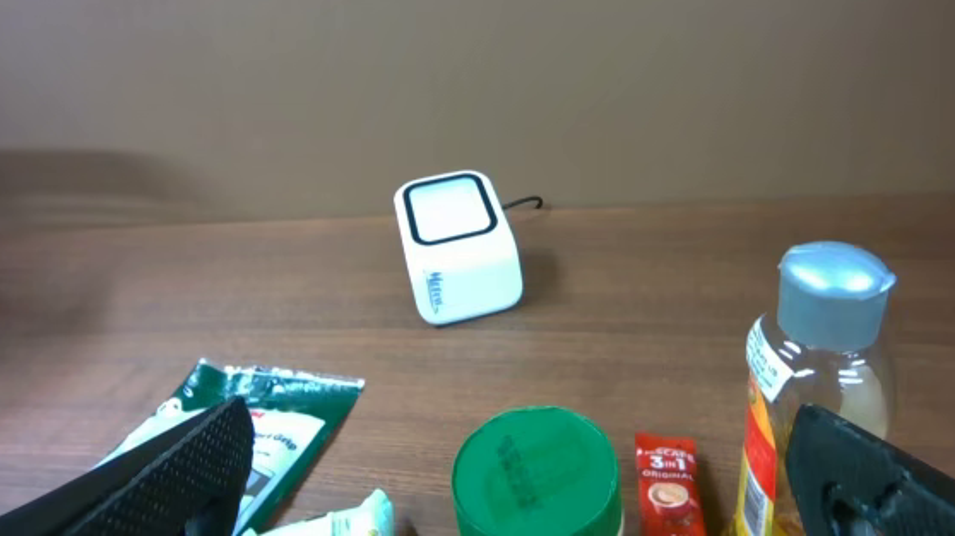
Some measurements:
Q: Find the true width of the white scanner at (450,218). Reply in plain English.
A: About 8.6 cm.
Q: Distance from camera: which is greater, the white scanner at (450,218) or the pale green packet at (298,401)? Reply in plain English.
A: The white scanner is the farther one.
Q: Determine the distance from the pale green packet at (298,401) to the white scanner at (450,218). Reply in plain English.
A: About 18.1 cm.
